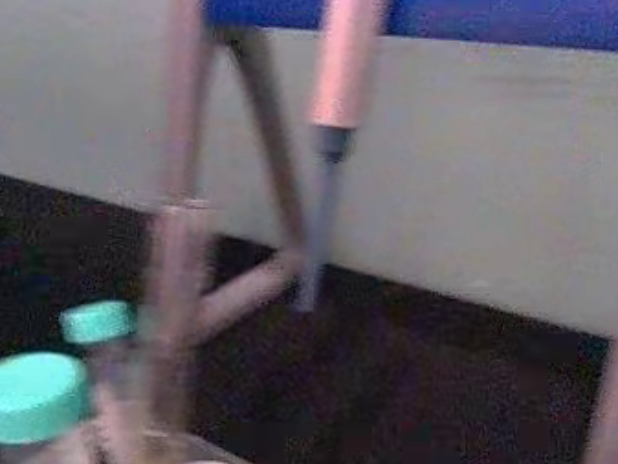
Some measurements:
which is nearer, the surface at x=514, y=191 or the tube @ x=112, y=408 The tube @ x=112, y=408.
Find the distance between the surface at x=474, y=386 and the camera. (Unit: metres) 0.429 m.
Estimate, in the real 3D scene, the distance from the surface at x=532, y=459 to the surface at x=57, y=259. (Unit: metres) 0.423 m.
